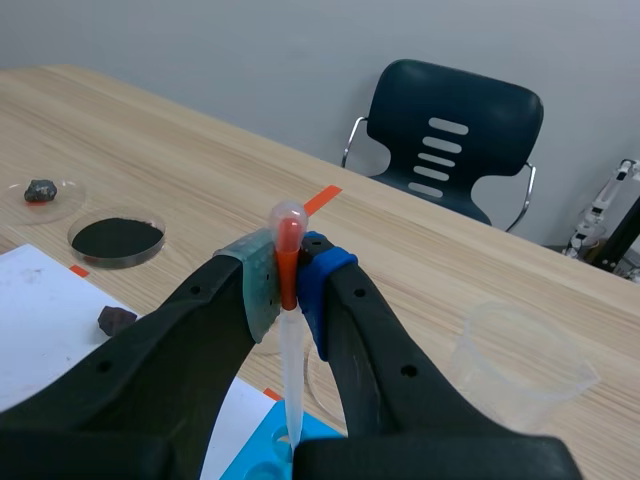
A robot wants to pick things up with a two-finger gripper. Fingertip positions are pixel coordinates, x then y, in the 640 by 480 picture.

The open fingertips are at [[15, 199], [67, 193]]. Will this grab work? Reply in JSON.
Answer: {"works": true}

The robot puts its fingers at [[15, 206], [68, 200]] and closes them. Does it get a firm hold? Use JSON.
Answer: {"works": false, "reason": "slips"}

